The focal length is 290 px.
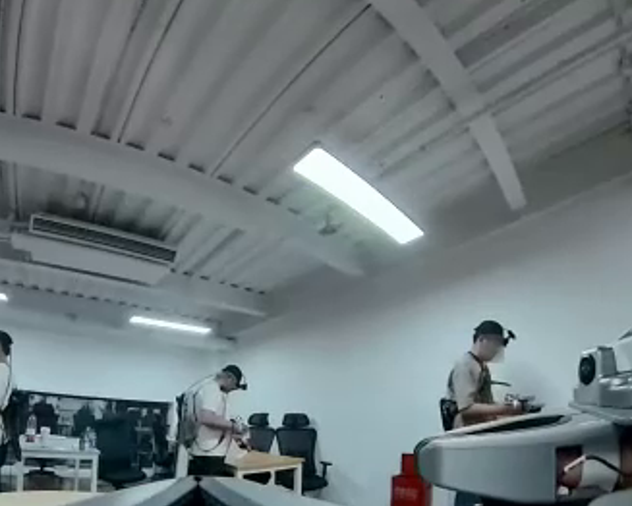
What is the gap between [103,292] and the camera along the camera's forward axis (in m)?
3.659

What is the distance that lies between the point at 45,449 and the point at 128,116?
2842mm

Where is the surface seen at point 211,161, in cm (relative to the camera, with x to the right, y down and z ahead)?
(-74.7, -73.5, 218.8)

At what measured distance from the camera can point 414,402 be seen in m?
2.781

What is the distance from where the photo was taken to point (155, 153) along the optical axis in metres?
1.973

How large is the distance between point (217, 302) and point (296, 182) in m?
2.132

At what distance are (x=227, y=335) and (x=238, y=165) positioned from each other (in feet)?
11.756

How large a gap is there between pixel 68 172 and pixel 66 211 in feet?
3.121

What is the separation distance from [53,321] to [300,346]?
3743mm

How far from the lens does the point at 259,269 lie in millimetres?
3835

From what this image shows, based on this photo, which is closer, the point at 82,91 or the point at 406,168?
the point at 82,91

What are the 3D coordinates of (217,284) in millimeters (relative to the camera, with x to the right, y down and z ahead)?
(-1355, 415, 3952)

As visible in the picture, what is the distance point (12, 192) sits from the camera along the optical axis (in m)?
1.679

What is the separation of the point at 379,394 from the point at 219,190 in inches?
102.11

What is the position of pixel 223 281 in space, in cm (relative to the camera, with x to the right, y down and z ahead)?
(-126.9, 36.2, 396.4)

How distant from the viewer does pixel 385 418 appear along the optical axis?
9.455 feet

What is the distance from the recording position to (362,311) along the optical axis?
3.532m

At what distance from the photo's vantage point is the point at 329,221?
2222 mm

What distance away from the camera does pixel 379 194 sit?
6.171 feet

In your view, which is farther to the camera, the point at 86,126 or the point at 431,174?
the point at 431,174

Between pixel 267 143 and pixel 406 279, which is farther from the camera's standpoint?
pixel 406 279
